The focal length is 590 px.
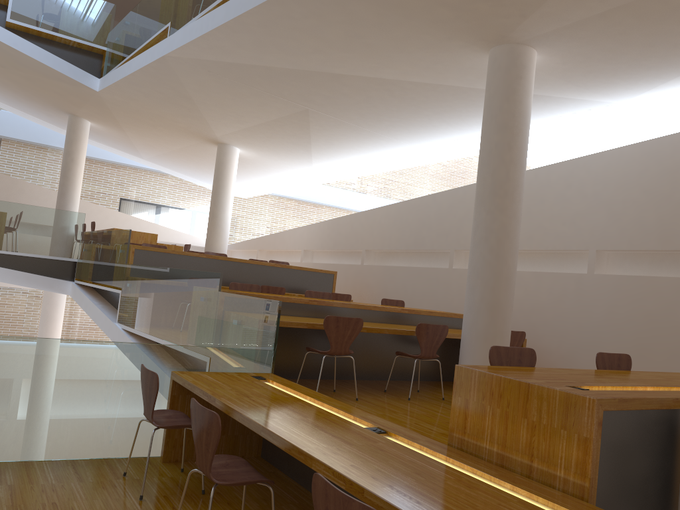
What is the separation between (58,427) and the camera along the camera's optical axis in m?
3.76

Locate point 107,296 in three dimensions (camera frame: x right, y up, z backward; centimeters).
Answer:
(-352, -63, -890)

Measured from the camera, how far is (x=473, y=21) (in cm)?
494

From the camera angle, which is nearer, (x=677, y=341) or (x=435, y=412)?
(x=435, y=412)

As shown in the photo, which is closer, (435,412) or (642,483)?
(642,483)

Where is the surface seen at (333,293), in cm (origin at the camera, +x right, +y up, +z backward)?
(-10, -56, -854)

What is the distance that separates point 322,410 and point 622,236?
4.30 meters

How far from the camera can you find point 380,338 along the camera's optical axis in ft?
20.5

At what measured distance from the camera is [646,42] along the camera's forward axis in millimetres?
4908

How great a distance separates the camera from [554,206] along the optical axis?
6.91 meters

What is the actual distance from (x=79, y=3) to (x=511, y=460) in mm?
10084

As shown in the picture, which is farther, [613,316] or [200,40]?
[200,40]

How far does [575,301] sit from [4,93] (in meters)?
11.7

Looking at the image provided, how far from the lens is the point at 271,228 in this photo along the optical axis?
1367cm

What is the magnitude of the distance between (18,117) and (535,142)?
37.8 feet

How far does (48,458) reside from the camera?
12.2 ft

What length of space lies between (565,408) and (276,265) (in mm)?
6743

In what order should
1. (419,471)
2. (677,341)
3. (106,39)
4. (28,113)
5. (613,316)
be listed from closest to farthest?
(419,471) → (677,341) → (613,316) → (106,39) → (28,113)

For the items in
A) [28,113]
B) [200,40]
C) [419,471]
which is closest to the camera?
[419,471]

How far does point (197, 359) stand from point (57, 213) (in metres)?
6.56

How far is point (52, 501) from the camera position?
312cm

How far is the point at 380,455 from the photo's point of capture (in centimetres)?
249

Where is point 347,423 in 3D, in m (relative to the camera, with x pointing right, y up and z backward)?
(0.04, -0.86, -3.02)
